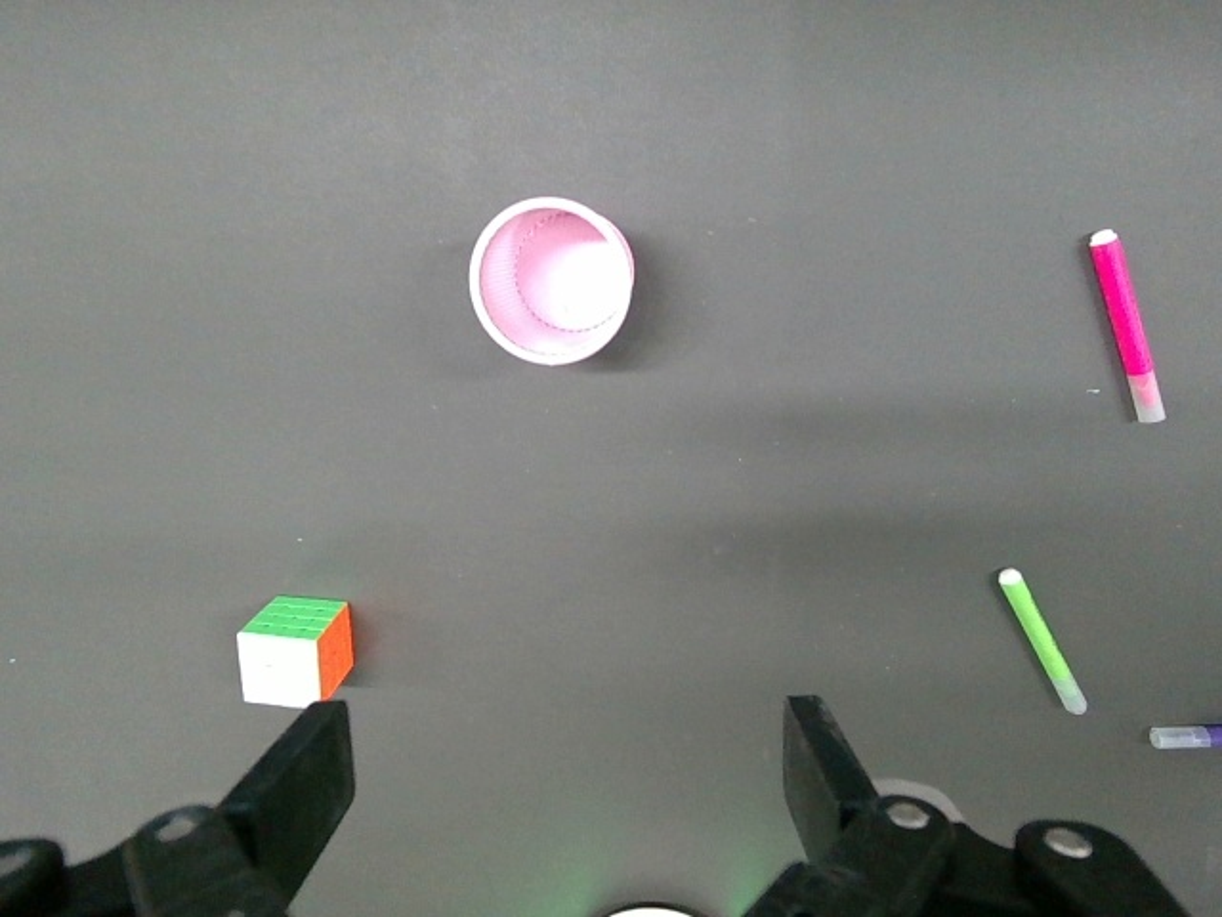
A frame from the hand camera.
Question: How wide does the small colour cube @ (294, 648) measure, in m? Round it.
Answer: Approximately 0.08m

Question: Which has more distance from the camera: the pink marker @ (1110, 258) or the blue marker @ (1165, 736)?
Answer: The blue marker

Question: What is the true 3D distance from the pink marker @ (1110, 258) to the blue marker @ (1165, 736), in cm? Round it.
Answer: Approximately 37cm

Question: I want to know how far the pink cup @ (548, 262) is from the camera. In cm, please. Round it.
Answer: Approximately 49cm

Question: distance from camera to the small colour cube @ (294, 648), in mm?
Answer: Approximately 542mm

